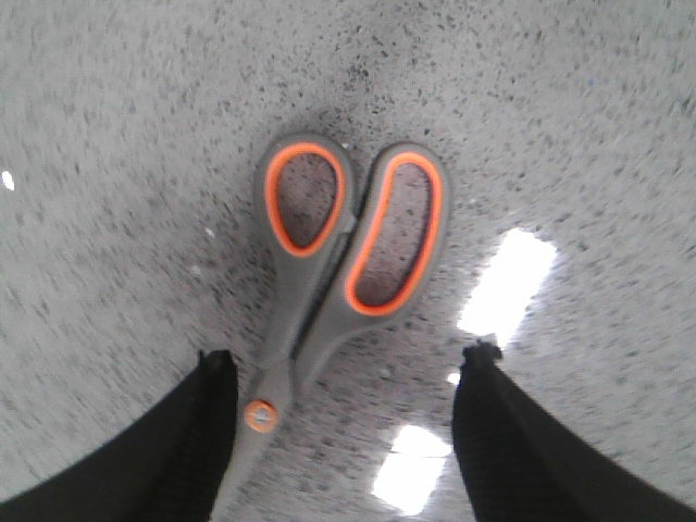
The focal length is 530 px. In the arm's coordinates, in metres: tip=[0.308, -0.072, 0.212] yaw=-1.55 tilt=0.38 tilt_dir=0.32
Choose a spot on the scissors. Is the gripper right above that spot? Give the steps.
Scissors: pixel (338, 256)
Going straight down, the gripper lands at: (368, 327)
Gap right in the image ≈ -0.012 m
Gap up in the image ≈ 0.026 m
Image right, in the arm's axes = (cos(yaw), sin(yaw)) = (cos(-1.55), sin(-1.55)) = (0.021, -1.000)
Image up, in the arm's axes = (-sin(yaw), cos(yaw)) = (1.000, 0.021)
Move = gap right × image right + gap up × image up = -0.012 × (0.021, -1.000) + 0.026 × (1.000, 0.021) = (0.026, 0.013) m
New position = tip + move = (0.308, -0.072) + (0.026, 0.013) = (0.334, -0.059) m
Distance to move = √(0.026² + 0.013²) = 0.029 m
Lined up (within 0.02 m)? 0.029 ≥ 0.02, so no
